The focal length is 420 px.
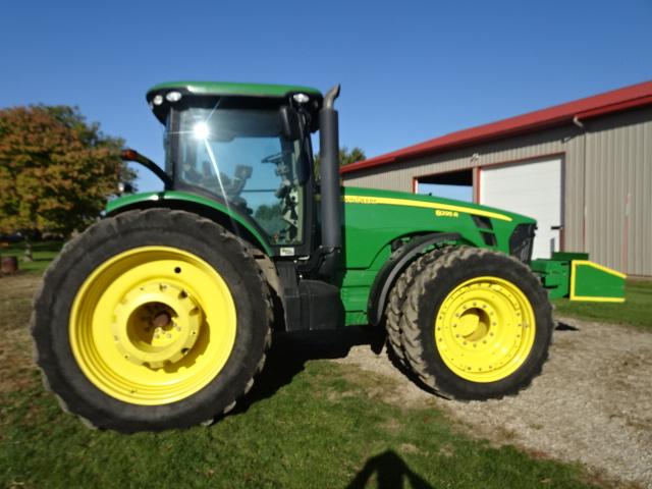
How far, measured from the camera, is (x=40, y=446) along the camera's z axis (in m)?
2.39

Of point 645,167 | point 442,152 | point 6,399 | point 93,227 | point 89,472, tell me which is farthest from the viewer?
point 442,152

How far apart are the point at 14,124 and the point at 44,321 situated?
25.0 m

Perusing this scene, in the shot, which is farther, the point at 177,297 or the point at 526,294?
the point at 526,294

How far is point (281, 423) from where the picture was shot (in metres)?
2.66

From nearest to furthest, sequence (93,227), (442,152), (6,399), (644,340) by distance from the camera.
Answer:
(93,227), (6,399), (644,340), (442,152)

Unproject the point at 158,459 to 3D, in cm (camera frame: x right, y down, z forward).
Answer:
(-89, 114, 226)

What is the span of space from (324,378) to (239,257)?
4.60ft

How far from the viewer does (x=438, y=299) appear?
309cm

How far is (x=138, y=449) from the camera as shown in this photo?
7.71ft

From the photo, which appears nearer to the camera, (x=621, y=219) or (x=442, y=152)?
(x=621, y=219)

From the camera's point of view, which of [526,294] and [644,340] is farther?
[644,340]

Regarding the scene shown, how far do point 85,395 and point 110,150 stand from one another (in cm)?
2590

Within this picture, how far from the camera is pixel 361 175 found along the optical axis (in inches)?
752

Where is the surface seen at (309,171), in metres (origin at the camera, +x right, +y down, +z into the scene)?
(-0.13, -0.56, 3.29)

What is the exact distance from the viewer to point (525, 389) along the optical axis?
10.6ft

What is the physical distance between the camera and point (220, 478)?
2105 mm

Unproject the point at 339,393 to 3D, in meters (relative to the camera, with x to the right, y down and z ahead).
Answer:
(0.10, 1.11, 3.17)

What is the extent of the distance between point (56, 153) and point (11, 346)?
20.2 m

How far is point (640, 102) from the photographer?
975 cm

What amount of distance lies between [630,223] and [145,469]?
1166 centimetres

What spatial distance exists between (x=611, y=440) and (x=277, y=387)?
2214mm

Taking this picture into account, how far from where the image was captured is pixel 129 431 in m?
2.51
